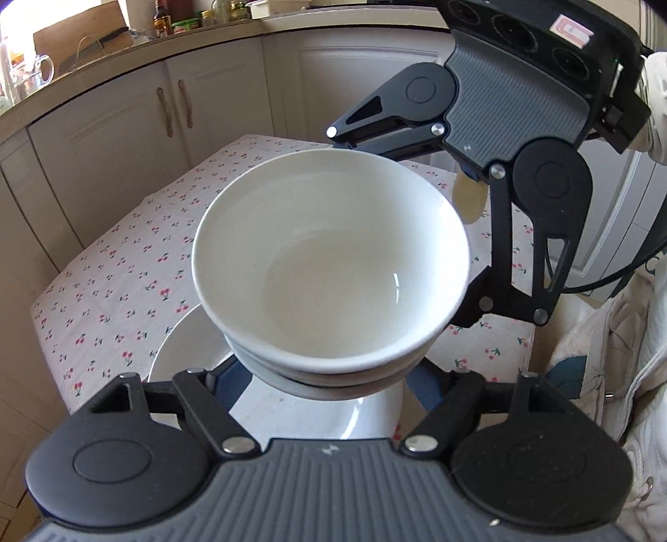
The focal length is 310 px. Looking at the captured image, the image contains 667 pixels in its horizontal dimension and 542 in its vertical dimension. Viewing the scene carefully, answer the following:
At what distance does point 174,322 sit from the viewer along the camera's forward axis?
0.29m

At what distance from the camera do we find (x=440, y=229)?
0.429 feet

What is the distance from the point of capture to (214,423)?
67 millimetres

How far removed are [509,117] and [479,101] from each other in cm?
1.8

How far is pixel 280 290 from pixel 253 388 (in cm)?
10.7

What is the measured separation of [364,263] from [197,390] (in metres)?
0.10

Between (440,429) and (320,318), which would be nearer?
(440,429)

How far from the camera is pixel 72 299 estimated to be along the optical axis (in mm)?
313

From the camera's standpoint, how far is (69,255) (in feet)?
1.74

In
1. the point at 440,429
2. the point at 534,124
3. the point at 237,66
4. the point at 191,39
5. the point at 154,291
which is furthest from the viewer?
the point at 237,66

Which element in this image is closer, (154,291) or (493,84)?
(493,84)

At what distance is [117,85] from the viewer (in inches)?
18.68

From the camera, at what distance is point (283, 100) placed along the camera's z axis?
3.016 ft

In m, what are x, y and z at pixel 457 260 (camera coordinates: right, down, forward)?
(0.051, -0.008, 0.117)

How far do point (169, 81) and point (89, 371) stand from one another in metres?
0.71

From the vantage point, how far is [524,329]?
0.25m

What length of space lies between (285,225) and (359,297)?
5.1cm

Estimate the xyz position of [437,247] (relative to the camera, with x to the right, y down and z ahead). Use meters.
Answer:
(0.048, -0.015, 0.133)

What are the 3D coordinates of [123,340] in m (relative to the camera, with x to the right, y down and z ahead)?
(-0.219, 0.063, 0.272)

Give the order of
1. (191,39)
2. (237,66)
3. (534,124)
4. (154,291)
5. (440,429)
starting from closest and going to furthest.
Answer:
(440,429) → (534,124) → (154,291) → (191,39) → (237,66)

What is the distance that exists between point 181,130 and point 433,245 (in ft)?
2.67

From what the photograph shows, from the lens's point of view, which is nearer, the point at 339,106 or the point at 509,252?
the point at 509,252

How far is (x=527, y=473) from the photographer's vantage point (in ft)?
0.14
